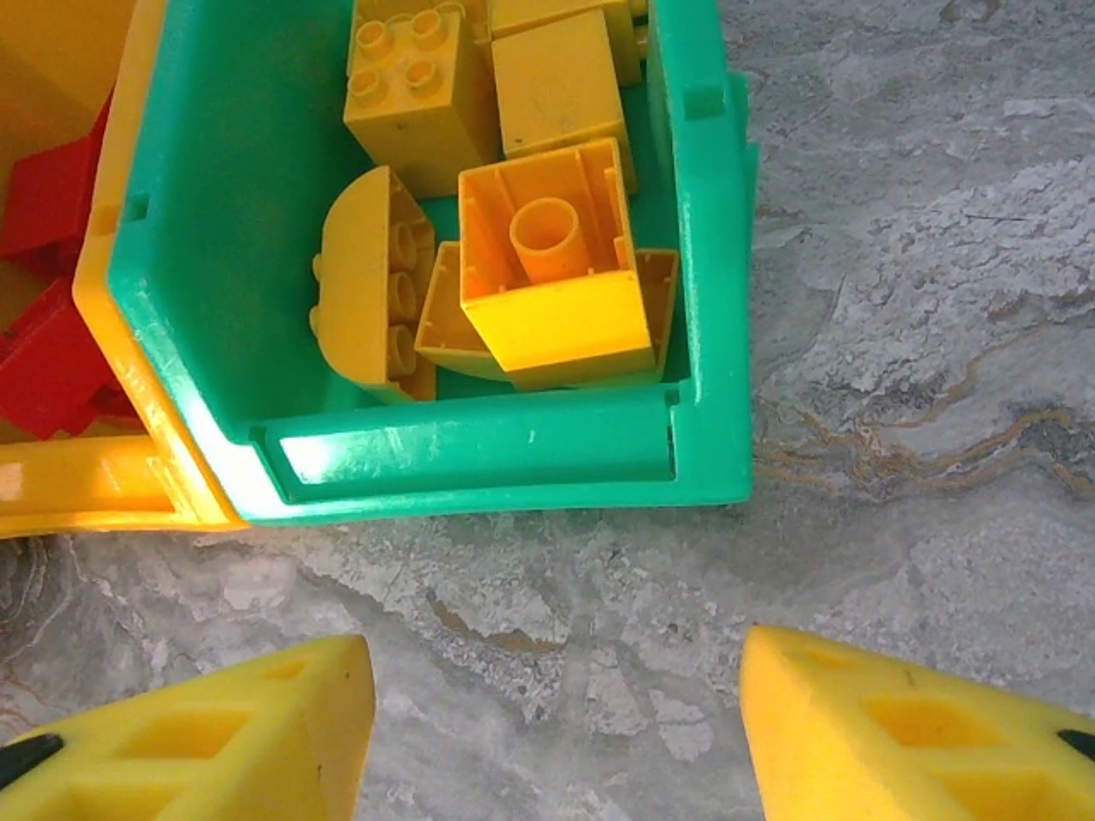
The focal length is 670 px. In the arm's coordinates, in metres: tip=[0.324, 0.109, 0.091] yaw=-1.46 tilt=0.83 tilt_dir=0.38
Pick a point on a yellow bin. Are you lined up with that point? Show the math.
Yellow bin: at (100, 479)
Where the gripper would land if lowered vertically: (643, 659)
Gap right in the image ≈ -0.127 m
Gap up in the image ≈ 0.043 m
Image right, in the arm's axes = (cos(yaw), sin(yaw)) = (cos(-1.46), sin(-1.46)) = (0.111, -0.994)
Image up, in the arm's axes = (-sin(yaw), cos(yaw)) = (0.994, 0.111)
Move = gap right * image right + gap up * image up = -0.127 * (0.111, -0.994) + 0.043 * (0.994, 0.111) = (0.029, 0.131) m
Target = tip + move = (0.324, 0.109) + (0.029, 0.131) = (0.353, 0.240) m
Length of the move = sqrt(0.029^2 + 0.131^2) = 0.134 m
Lined up (within 0.02 m)? 0.134 >= 0.02, so no
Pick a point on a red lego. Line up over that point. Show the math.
Red lego: at (52, 183)
Where the gripper would land if lowered vertically: (643, 659)
Gap right in the image ≈ -0.179 m
Gap up in the image ≈ 0.148 m
Image right, in the arm's axes = (cos(yaw), sin(yaw)) = (cos(-1.46), sin(-1.46)) = (0.111, -0.994)
Image up, in the arm's axes = (-sin(yaw), cos(yaw)) = (0.994, 0.111)
Move = gap right * image right + gap up * image up = -0.179 * (0.111, -0.994) + 0.148 * (0.994, 0.111) = (0.127, 0.194) m
Target = tip + move = (0.324, 0.109) + (0.127, 0.194) = (0.451, 0.303) m
Length of the move = sqrt(0.127^2 + 0.194^2) = 0.232 m
Lined up to begin with (within 0.02 m)? 0.232 >= 0.02, so no
